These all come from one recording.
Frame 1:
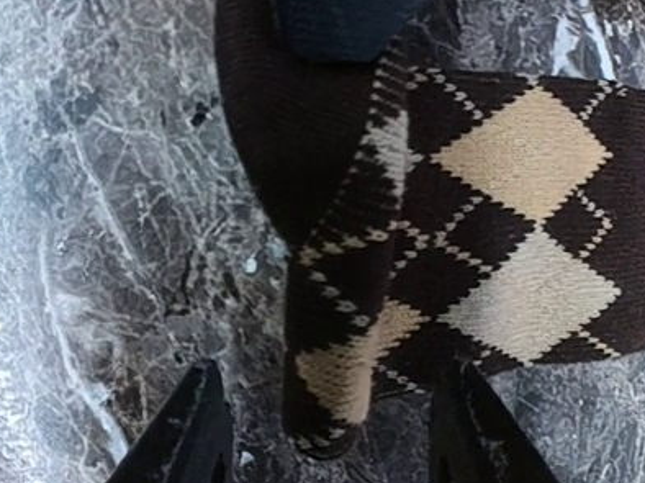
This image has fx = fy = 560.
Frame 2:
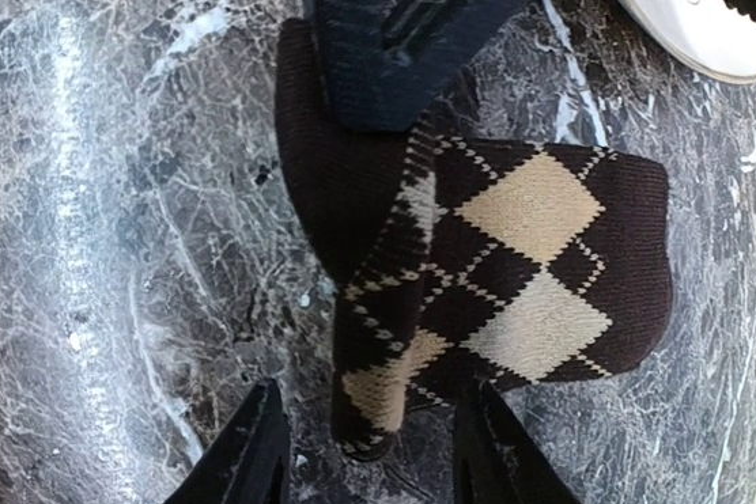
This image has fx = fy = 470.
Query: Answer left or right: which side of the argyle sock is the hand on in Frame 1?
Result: Left.
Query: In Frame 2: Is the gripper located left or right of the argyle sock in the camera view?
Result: Left.
